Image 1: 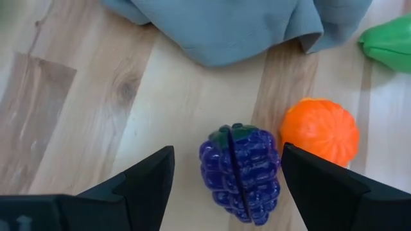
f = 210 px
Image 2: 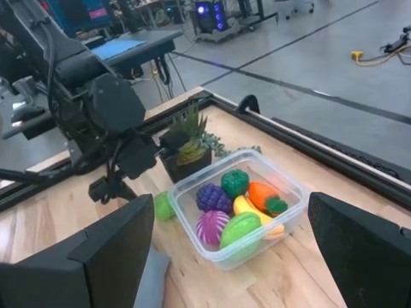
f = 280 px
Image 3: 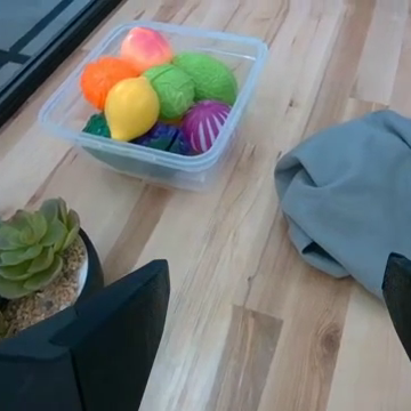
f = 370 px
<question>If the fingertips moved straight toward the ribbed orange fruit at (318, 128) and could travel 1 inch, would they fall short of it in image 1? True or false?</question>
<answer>true</answer>
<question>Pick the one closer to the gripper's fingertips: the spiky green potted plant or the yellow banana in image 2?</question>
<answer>the yellow banana</answer>
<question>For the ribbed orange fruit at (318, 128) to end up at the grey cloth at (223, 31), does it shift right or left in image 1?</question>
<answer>left</answer>
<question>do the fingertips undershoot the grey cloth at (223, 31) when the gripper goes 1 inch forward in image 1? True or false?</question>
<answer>true</answer>
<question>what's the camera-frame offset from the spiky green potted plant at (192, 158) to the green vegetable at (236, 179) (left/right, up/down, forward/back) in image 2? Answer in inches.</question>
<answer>right 3.0 inches / down 1.3 inches / back 2.6 inches</answer>
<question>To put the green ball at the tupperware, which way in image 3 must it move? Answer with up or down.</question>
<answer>down</answer>
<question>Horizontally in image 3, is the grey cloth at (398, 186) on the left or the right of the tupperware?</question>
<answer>right</answer>
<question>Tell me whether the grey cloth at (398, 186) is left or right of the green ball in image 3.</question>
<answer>right</answer>
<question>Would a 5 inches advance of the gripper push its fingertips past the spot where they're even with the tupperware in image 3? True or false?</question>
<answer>false</answer>
